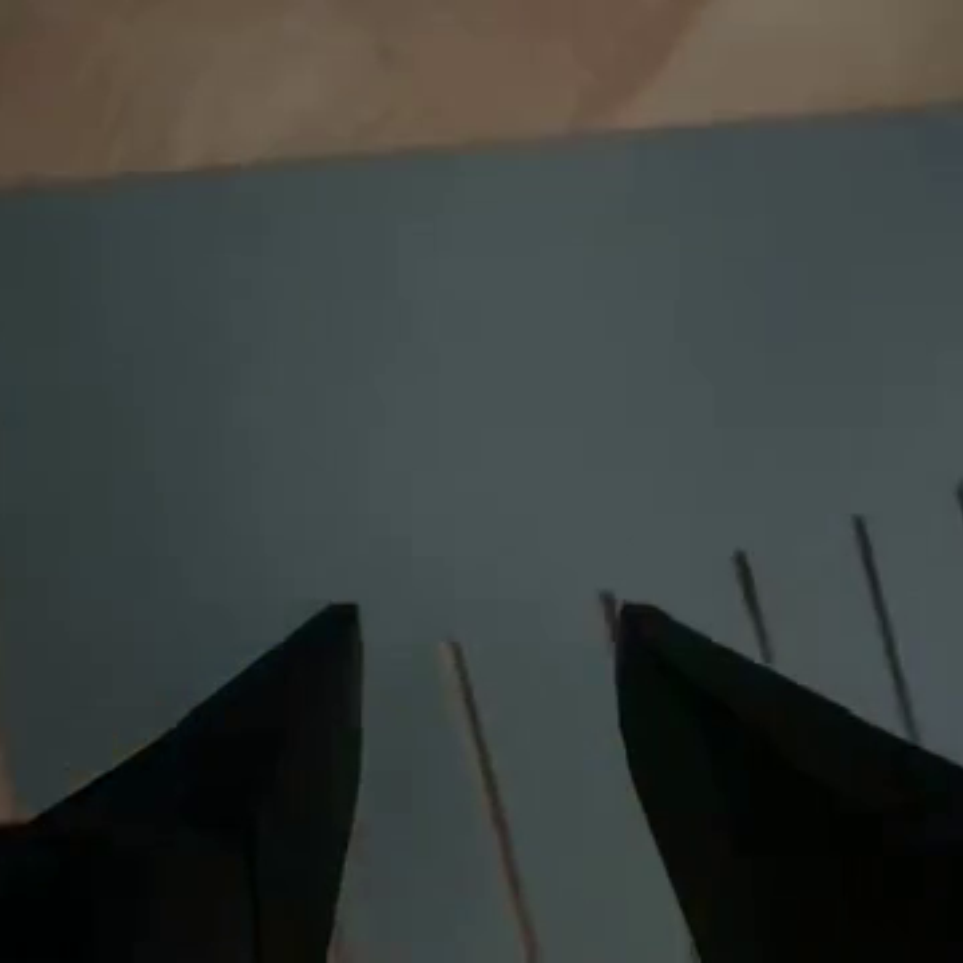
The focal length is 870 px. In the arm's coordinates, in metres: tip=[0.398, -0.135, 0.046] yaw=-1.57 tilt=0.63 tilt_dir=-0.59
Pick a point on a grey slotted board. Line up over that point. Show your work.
Grey slotted board: pixel (440, 386)
Where the gripper would land: (372, 639)
Gap right in the picture ≈ 0.012 m
Gap up in the picture ≈ 0.047 m
Picture right, in the arm's axes = (cos(yaw), sin(yaw)) = (cos(-1.57), sin(-1.57)) = (0.001, -1.000)
Picture up, in the arm's axes = (-sin(yaw), cos(yaw)) = (1.000, 0.001)
Move = gap right × picture right + gap up × picture up = 0.012 × (0.001, -1.000) + 0.047 × (1.000, 0.001) = (0.047, -0.012) m
Target = tip + move = (0.398, -0.135) + (0.047, -0.012) = (0.445, -0.147) m
Length of the move = √(0.047² + (-0.012)²) = 0.049 m
Lined up already (within 0.02 m)? 0.049 ≥ 0.02, so no
